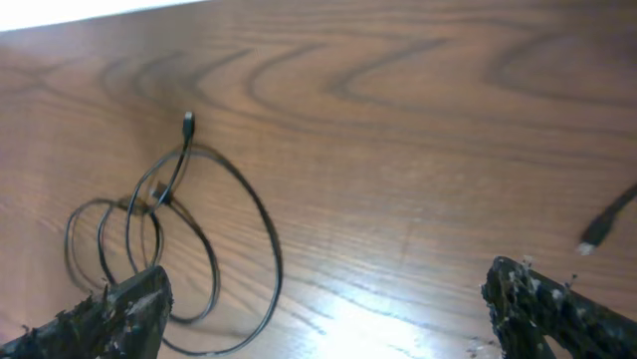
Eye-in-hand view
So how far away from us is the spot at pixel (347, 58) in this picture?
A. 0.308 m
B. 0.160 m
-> A
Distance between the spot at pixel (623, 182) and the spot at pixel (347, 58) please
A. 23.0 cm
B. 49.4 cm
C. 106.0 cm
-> A
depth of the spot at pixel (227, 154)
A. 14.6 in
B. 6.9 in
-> A
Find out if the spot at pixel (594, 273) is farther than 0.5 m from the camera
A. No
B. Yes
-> A
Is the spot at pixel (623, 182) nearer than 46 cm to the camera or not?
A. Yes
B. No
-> A
